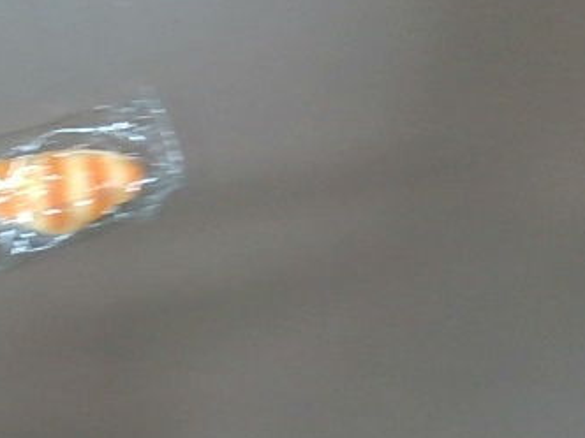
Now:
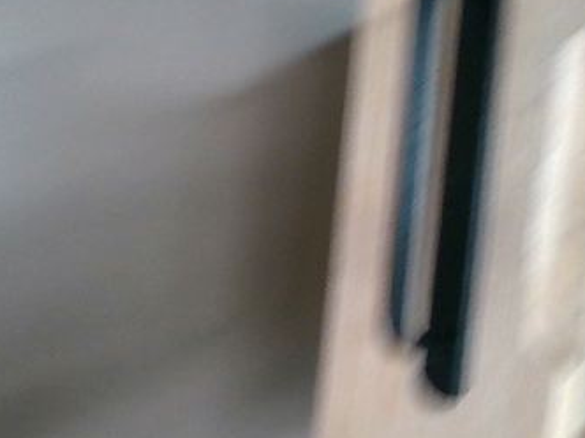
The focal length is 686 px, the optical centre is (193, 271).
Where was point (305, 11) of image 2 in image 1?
out of view
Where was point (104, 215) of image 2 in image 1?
out of view
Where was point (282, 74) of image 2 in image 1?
out of view
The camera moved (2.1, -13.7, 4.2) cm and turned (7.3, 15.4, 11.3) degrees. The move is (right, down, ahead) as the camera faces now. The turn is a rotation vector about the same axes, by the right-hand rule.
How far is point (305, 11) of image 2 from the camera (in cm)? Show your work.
Match in image 1: out of view, so can't triangulate
Estimated depth ≈ 50.9 cm
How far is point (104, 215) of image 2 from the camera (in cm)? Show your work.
Match in image 1: out of view, so can't triangulate
Estimated depth ≈ 46.3 cm
